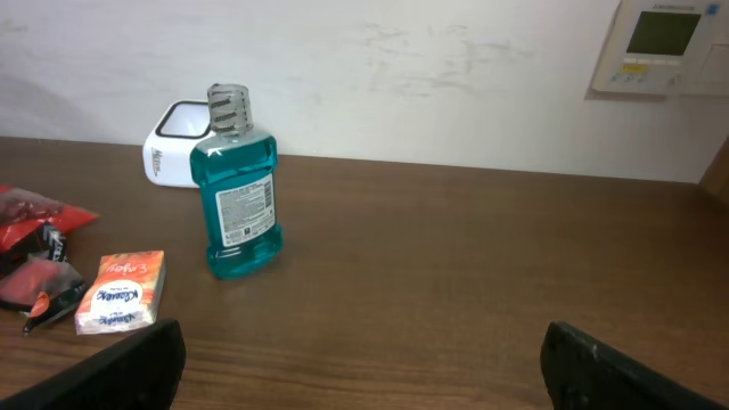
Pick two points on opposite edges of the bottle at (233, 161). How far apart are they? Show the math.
True size ~ 17.4 cm
Endpoints: (229, 84), (241, 275)
Size in the image = sqrt((241 - 229)**2 + (275 - 84)**2) = 191 px
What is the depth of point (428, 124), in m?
0.611
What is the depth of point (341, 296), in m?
0.344
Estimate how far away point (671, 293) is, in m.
0.377
